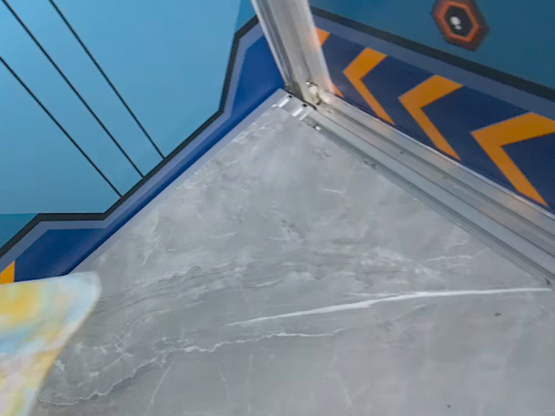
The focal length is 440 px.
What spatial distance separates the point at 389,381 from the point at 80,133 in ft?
1.281

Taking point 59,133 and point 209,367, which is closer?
point 209,367

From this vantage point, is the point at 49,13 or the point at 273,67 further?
the point at 273,67

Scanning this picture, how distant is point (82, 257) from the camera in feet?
1.851

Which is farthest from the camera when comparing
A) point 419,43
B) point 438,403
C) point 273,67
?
point 273,67

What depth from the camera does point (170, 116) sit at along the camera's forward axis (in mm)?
548

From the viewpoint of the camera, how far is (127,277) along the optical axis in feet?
1.619

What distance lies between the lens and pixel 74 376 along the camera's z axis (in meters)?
0.433

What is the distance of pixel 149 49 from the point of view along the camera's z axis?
495 mm

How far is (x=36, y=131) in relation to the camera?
454mm

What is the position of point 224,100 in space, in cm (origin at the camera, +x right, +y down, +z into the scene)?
(-7.3, -12.7, 58.5)

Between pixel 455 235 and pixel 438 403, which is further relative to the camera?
pixel 455 235

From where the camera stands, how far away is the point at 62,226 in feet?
1.722

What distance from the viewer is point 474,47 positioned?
392 mm

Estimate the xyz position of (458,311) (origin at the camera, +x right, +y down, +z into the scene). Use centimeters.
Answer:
(12.3, 7.3, 36.8)

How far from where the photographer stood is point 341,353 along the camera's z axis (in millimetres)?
372

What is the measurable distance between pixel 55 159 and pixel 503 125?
1.404 ft

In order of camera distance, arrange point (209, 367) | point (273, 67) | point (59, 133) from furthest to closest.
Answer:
point (273, 67)
point (59, 133)
point (209, 367)

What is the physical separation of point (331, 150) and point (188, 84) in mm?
185

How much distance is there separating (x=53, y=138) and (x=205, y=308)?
25.2 centimetres

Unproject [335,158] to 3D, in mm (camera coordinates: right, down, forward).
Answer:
(51, -45, 492)

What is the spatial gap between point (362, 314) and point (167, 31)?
343mm

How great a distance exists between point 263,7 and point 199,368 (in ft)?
1.242
